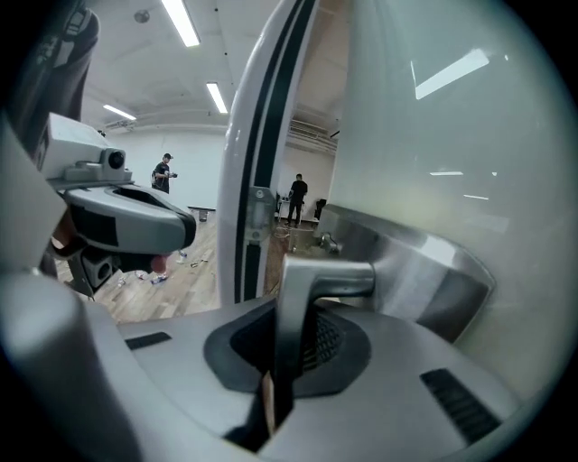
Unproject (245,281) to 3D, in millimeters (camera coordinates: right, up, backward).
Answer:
(-77, -92, -223)

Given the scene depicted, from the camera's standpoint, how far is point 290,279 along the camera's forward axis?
0.253ft

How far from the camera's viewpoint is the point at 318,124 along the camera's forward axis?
11.763 ft

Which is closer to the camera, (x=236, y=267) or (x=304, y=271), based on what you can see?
(x=304, y=271)

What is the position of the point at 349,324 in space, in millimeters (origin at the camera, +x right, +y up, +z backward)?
(37, -60, -71)

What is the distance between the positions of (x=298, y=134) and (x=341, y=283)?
470.3cm

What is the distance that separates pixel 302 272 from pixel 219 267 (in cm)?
17.7

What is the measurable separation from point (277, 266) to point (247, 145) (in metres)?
1.885

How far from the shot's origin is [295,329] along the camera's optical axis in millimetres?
76

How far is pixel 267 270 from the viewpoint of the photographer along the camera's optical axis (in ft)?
5.858

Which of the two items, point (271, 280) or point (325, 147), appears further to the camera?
point (325, 147)

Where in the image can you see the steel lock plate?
[424, 272]

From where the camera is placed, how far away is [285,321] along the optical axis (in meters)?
0.076

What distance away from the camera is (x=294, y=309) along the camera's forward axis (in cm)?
7.6

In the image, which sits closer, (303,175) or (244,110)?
(244,110)

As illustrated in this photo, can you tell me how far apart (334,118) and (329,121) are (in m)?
0.241

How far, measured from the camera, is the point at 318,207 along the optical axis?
492.7 centimetres

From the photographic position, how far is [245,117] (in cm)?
14.8
